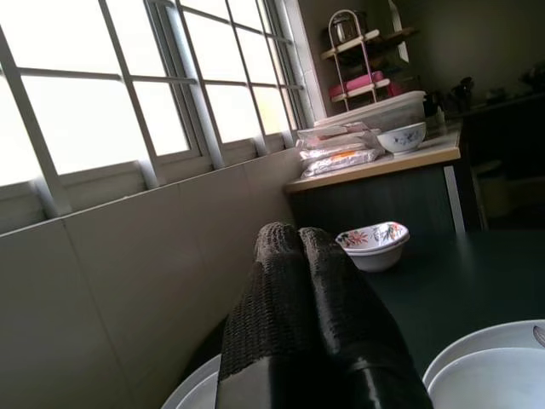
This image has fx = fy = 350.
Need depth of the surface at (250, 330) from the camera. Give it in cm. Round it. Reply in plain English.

That's 6 cm.

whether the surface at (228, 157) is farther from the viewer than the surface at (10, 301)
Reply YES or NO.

YES.

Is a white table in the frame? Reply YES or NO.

NO.

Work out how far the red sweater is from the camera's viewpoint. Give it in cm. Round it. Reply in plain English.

I'd need a view that shows the red sweater, and this one doesn't.

